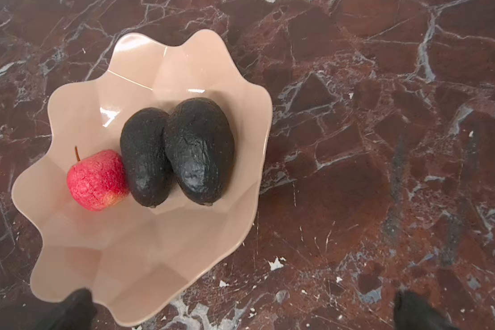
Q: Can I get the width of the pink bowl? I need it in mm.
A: about 238 mm
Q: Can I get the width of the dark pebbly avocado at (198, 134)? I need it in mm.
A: about 57 mm
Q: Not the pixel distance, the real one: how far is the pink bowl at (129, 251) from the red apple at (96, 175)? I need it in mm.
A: about 72 mm
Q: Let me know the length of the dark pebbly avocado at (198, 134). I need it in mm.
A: about 86 mm
